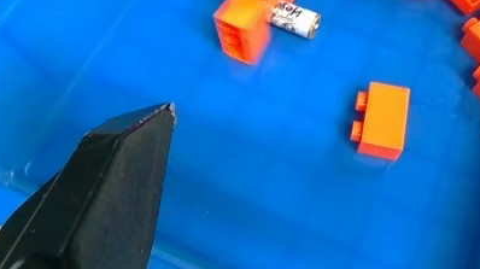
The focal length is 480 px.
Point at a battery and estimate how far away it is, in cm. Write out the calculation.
Location: (296, 18)
Edge pixels: (272, 10), (317, 28)
Apparent size = sqrt((317 - 272)^2 + (28 - 10)^2) = 48 px
Actual size: about 2.4 cm
Distance from the camera = focal length * actual size / apparent size = 480 * 2.4 / 48 = 24.0 cm
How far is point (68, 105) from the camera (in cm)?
21.9
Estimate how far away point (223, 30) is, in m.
0.22
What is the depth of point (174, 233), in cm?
19.7
